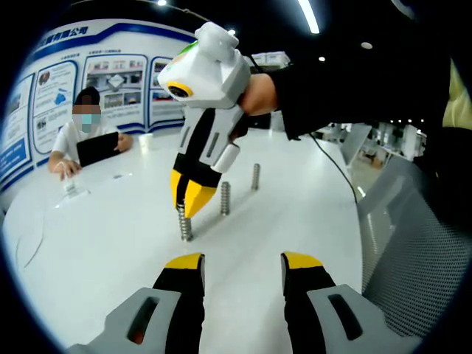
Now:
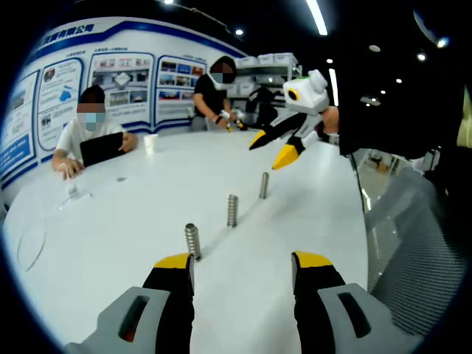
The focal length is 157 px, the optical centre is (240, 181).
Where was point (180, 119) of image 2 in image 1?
[173, 119]
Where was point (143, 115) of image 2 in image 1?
[137, 116]
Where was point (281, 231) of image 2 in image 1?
[273, 217]
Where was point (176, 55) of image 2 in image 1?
[169, 56]
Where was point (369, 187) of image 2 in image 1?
[362, 181]
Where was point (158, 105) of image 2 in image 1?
[152, 107]
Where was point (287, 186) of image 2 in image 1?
[279, 178]
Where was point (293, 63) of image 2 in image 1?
[285, 62]
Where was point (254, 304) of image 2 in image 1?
[248, 286]
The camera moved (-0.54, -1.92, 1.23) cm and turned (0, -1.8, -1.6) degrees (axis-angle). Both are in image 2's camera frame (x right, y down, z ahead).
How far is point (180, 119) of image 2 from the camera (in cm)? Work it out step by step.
Same point in image 1: (173, 119)
Lens distortion: too large to triangulate
Depth by eye ~ 229.9 cm
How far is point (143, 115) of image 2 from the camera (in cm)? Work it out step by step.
Same point in image 1: (137, 116)
Lens distortion: too large to triangulate
Depth by eye ~ 174.6 cm
